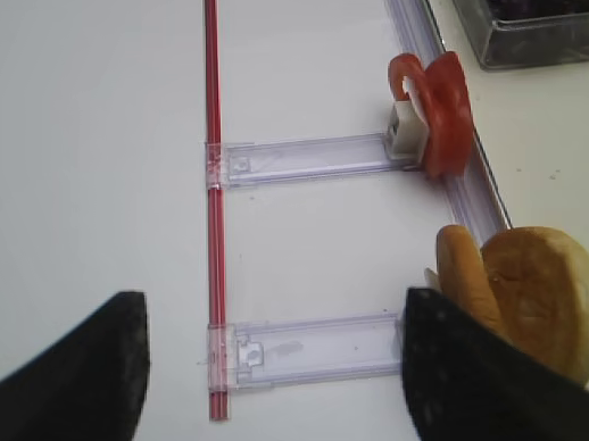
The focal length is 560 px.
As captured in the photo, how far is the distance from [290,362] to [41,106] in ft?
0.944

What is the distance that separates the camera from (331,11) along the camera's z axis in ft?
1.610

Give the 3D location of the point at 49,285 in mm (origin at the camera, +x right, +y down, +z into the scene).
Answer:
(-159, 42, 360)

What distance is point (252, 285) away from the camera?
1.173 feet

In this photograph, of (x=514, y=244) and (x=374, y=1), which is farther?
(x=374, y=1)

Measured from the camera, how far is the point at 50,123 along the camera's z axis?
1.413 ft

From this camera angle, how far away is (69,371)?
0.273ft

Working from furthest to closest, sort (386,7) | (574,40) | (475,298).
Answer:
(386,7), (574,40), (475,298)

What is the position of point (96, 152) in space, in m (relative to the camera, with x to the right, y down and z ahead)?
(-0.150, -0.051, 0.415)

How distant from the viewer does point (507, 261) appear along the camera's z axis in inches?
12.04

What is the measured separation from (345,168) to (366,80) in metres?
0.090

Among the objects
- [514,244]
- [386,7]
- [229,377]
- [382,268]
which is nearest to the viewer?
[514,244]

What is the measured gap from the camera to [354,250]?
36.9 cm

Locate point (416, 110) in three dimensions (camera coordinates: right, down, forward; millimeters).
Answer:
(79, -71, 364)

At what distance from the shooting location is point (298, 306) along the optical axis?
35.0 centimetres

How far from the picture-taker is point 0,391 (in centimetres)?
7.7

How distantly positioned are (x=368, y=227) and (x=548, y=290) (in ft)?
0.416

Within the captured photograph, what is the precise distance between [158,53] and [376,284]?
0.272 meters

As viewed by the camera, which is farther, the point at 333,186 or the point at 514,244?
the point at 333,186

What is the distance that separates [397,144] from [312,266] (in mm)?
106

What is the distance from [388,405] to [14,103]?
0.363 m

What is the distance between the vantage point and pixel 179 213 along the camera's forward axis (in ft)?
1.267

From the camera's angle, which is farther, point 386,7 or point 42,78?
point 386,7
